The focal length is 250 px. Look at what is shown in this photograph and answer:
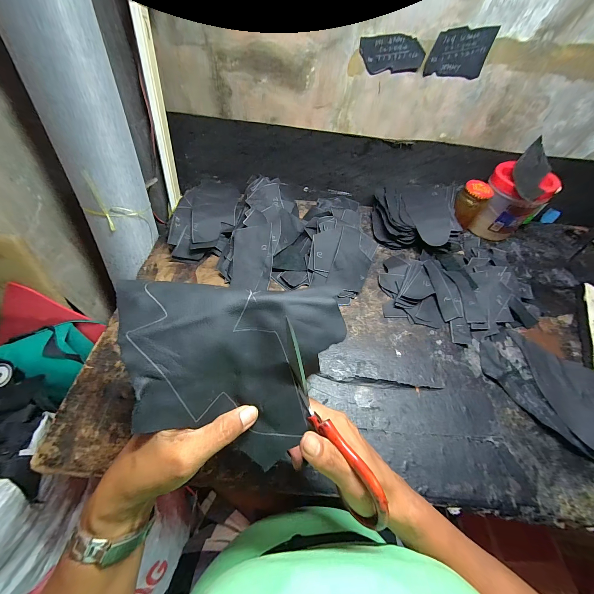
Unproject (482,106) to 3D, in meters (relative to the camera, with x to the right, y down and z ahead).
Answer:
(0.386, -0.395, 0.528)

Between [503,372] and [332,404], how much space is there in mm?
293

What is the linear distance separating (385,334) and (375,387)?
0.103 meters

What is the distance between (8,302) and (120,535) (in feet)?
1.807

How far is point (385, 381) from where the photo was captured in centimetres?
40.6

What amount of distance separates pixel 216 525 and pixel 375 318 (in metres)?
0.393

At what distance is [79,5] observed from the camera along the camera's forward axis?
325mm

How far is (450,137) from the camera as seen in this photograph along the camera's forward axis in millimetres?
579

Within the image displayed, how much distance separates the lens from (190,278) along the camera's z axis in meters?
0.501

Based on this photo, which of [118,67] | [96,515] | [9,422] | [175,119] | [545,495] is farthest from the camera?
[175,119]

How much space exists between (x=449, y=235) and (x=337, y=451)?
1.694ft

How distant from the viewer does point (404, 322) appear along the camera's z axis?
47.6 centimetres

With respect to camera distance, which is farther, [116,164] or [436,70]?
[436,70]

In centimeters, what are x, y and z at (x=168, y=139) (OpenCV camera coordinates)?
(-28.5, -35.0, 56.6)

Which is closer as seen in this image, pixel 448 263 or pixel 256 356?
pixel 256 356

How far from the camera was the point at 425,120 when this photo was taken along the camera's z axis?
561 mm

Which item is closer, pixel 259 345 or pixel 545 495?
pixel 259 345

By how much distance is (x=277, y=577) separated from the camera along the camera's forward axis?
0.179 meters

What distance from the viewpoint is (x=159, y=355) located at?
0.176m

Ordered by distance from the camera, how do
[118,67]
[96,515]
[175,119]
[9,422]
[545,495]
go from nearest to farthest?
[96,515] → [545,495] → [9,422] → [118,67] → [175,119]

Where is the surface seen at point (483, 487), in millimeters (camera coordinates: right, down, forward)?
(246, 251, 335)

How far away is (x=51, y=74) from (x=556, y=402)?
2.918 ft

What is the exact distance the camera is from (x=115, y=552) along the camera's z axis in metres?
0.183
